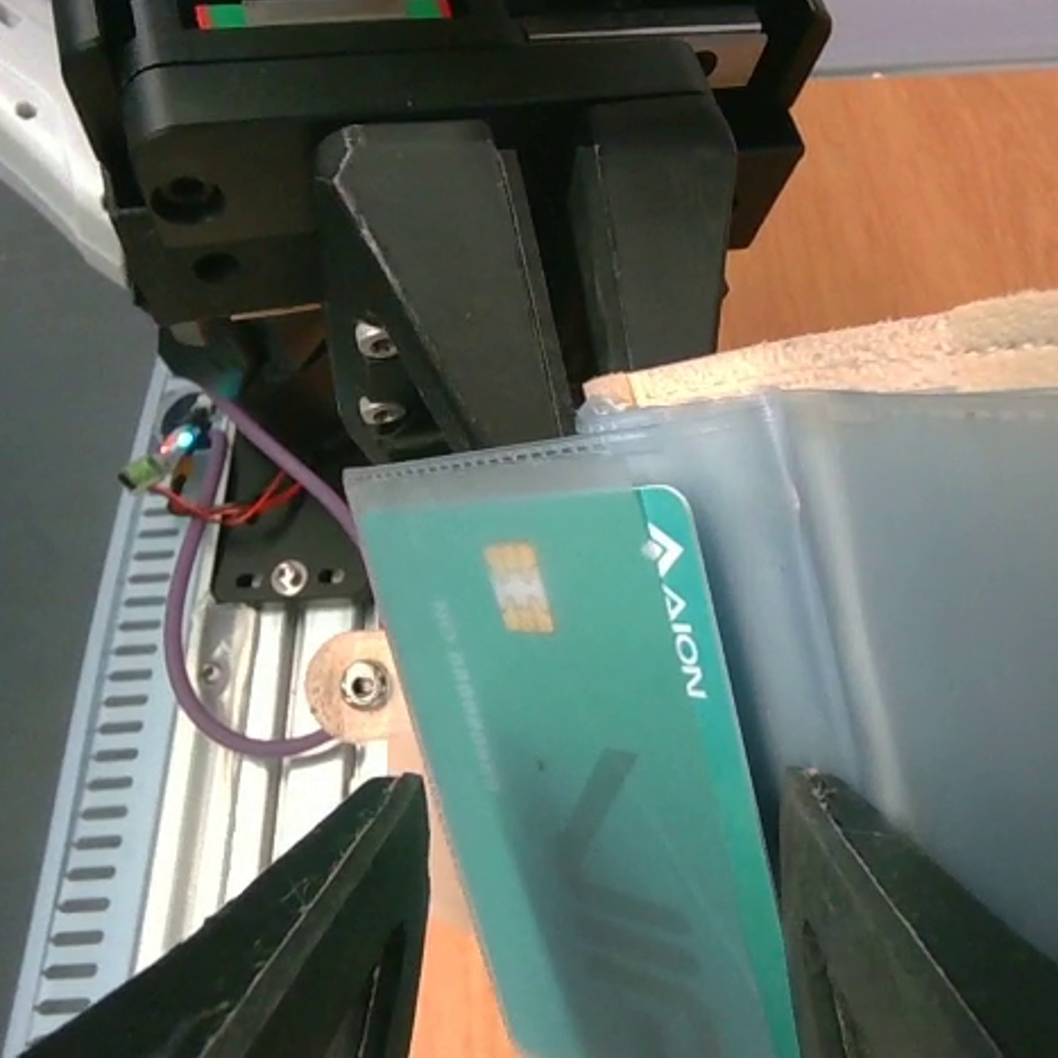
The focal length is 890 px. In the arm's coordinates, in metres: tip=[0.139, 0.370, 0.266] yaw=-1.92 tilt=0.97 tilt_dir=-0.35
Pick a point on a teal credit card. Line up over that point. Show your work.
Teal credit card: at (551, 621)
Where the gripper would land: (604, 835)
Gap right in the image ≈ -0.006 m
Gap up in the image ≈ 0.020 m
Image right, in the arm's axes = (cos(yaw), sin(yaw)) = (cos(-1.92), sin(-1.92)) = (-0.342, -0.940)
Image up, in the arm's axes = (-sin(yaw), cos(yaw)) = (0.940, -0.342)
Move = gap right · image right + gap up · image up = -0.006 · (-0.342, -0.940) + 0.020 · (0.940, -0.342) = (0.021, -0.001) m
Target = tip + move = (0.139, 0.370) + (0.021, -0.001) = (0.160, 0.369) m
Distance to move = √(0.021² + (-0.001)²) = 0.021 m
Lined up already (within 0.02 m)? 0.021 ≥ 0.02, so no
